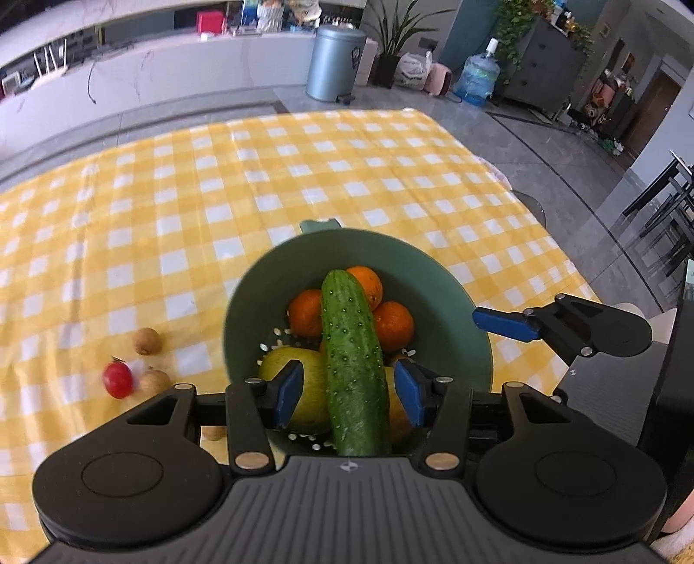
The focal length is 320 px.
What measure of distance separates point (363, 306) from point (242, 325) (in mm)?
87

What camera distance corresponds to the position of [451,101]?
6.467ft

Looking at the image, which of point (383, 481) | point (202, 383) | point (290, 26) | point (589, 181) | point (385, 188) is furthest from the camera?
point (589, 181)

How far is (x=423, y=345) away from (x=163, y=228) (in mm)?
309

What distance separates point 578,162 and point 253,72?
265.7 cm

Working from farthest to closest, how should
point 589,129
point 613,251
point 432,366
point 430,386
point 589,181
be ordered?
point 589,129 > point 589,181 > point 613,251 > point 432,366 > point 430,386

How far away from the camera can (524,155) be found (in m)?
1.754

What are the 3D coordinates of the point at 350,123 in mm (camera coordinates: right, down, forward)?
(5, -306, 541)

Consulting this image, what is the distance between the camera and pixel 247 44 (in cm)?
119.1

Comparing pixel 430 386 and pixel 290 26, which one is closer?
pixel 430 386

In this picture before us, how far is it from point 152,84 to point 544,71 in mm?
3047

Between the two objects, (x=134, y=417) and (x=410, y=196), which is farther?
(x=410, y=196)

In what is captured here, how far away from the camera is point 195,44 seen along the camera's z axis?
1.061m

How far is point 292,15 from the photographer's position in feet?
4.210

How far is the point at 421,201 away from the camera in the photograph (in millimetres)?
453

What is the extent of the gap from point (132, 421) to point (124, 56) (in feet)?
5.493

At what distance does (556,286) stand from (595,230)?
63.61 inches

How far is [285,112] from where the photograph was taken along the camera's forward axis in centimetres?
132.9

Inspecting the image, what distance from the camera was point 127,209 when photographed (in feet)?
1.070

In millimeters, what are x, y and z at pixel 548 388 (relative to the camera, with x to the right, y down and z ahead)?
(237, 117, 317)

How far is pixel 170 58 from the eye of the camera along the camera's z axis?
1050 mm

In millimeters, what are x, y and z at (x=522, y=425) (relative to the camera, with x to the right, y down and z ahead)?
(44, 34, 67)

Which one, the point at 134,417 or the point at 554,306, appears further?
the point at 554,306
